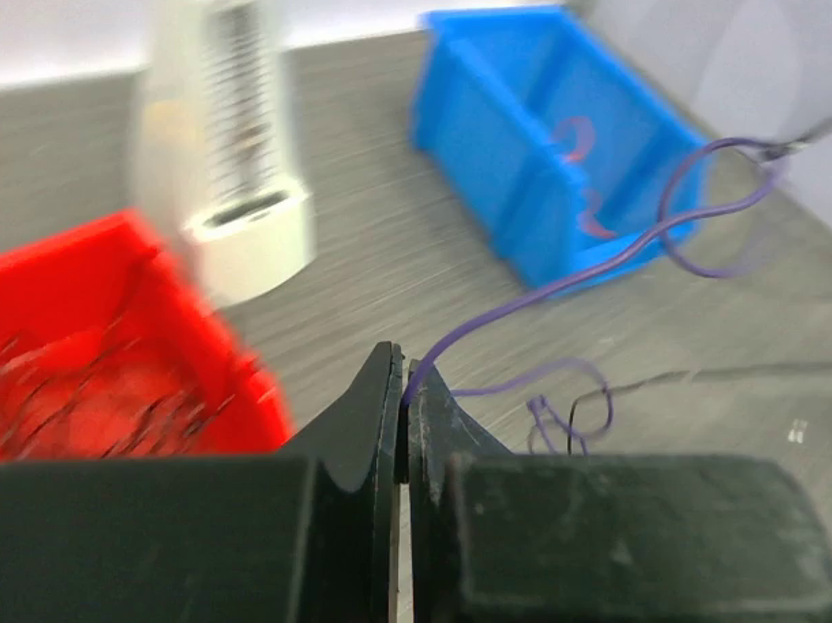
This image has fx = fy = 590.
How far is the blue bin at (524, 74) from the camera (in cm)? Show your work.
Actual size ≈ 18.2 cm
Opposite edges: (463, 201), (606, 50)
Size in the image = sqrt((606 - 463)^2 + (201 - 50)^2) = 208 px
Depth = focal length * actual size / size in the image = 590 * 18.2 / 208 = 51.6 cm
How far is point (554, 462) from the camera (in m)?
0.035
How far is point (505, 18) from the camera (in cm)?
51.0
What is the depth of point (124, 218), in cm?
31.9
